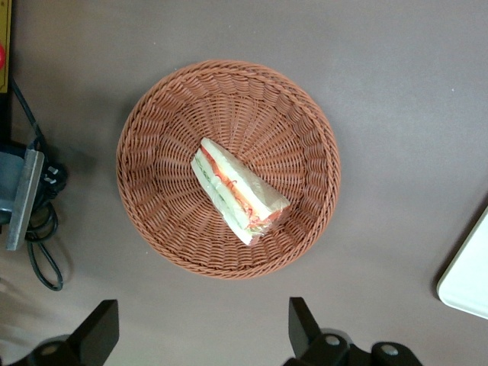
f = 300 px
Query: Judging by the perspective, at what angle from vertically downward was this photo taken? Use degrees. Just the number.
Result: 17
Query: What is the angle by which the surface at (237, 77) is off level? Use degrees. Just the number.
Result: 63
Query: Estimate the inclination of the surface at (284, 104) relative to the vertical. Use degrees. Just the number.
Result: 25
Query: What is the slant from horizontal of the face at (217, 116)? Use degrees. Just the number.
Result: 5
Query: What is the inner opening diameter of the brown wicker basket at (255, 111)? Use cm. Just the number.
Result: 27.3
